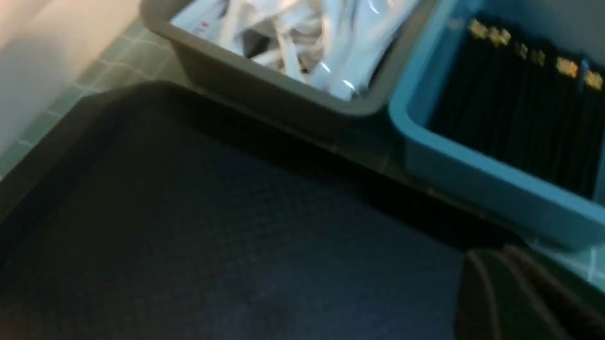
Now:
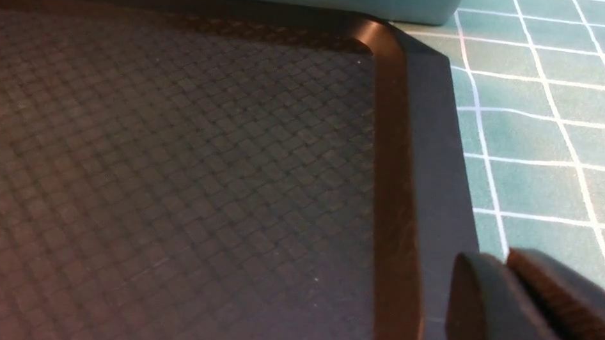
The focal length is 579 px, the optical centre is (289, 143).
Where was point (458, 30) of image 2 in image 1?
[588, 256]
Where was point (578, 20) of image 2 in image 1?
out of view
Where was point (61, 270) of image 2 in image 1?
out of view
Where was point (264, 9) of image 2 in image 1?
[433, 203]
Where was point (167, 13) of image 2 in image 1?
[359, 184]
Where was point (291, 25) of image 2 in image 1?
[451, 221]
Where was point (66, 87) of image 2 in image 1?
[282, 249]
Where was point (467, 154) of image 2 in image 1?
out of view
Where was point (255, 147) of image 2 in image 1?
out of view
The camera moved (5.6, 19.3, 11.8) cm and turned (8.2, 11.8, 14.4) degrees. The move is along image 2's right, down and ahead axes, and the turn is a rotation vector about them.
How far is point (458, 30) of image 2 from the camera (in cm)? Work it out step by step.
Match in image 1: (588, 256)
Lens distortion: small
Corrected for the turn = (588, 256) rotated by (-8.2, -11.8, -14.4) degrees = (484, 270)
Shift in y = 270 − 30 = 240 px
Pixels from centre = 270 − 143 = 127 px
Depth = (focal length × move down − pixels from centre × move ahead) / shift = (579 × 19.3 − 127 × 11.8) / 240 = (11174.7 − 1498.6) / 240 = 9676.1 / 240 = 40.3 cm
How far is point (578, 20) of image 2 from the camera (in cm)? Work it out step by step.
Match in image 1: out of view, so can't triangulate
Estimated depth ≈ 42.6 cm
